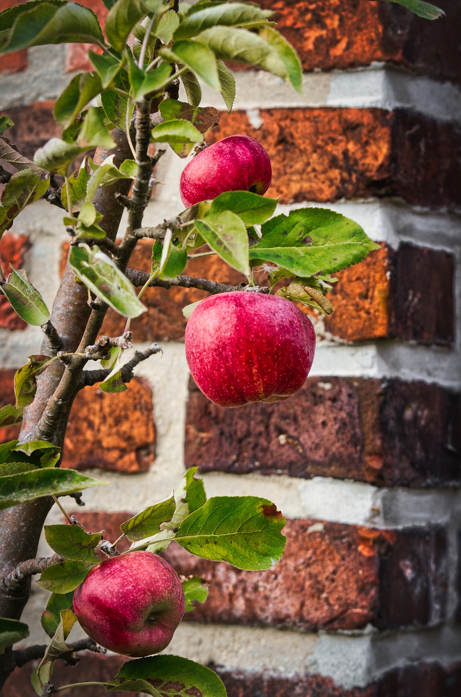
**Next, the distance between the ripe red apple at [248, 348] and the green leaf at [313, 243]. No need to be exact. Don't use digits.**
seventy-three millimetres

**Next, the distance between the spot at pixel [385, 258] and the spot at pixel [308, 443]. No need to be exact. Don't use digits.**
one hundred seventy-five millimetres

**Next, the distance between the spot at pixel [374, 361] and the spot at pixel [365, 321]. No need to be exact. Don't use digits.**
thirty-six millimetres

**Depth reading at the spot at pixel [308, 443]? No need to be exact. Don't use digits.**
eight hundred seventy-six millimetres

